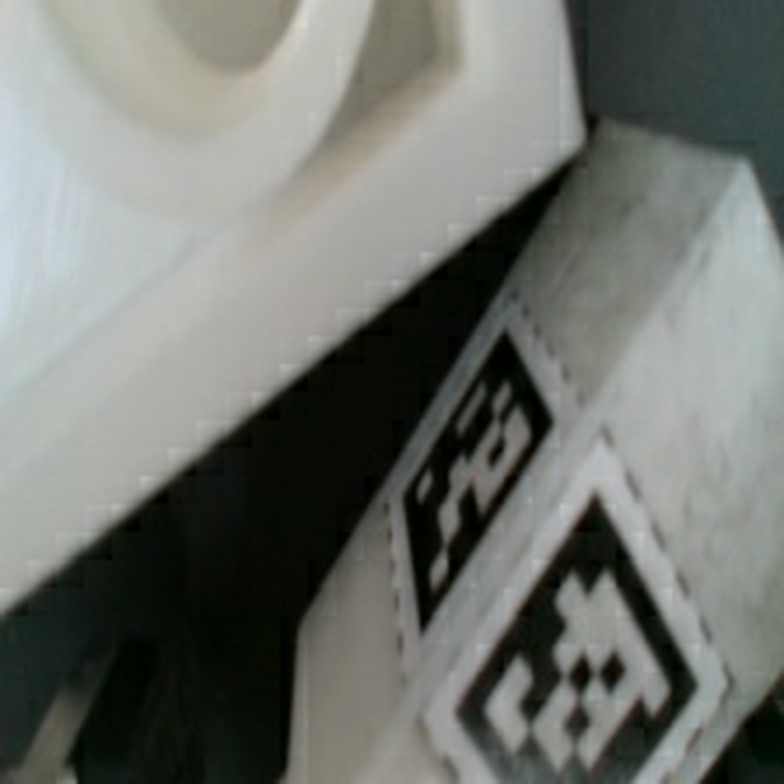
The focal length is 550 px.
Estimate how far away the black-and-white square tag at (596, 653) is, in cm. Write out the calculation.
True size: about 2.6 cm
Opposite edges: (503, 591), (703, 726)
Apparent size = sqrt((703 - 503)^2 + (726 - 591)^2) = 241 px
Distance from the camera = focal length * true size / apparent size = 550 * 2.6 / 241 = 5.9 cm
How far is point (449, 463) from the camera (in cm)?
7.2
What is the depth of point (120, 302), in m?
0.074
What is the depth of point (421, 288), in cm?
7.9
